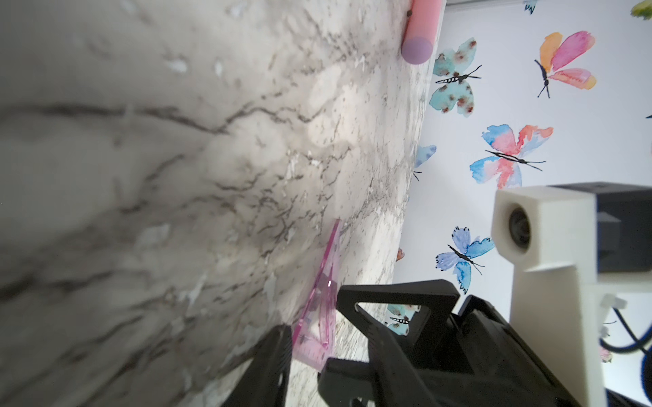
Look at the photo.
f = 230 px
which direction should the robot hand go, and how much, to face the shorter pink ruler @ 313,336 straight on
1. 0.01 meters to the left; 0.04 meters down 2. 0.01 meters to the left; 0.04 meters up
1. 0.01 meters to the left; 0.04 meters down
Robot self-check: advance 0.04 meters in gripper direction; still short of the shorter pink ruler @ 313,336?
1. No 2. Yes
1. No
